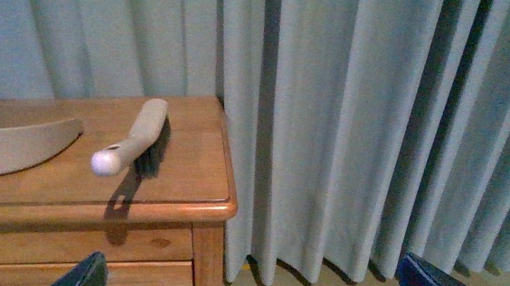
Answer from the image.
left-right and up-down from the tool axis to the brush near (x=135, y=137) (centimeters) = left: 10.2, down: 8.2
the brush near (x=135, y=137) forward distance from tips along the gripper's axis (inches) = 11.5
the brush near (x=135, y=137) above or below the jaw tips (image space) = above
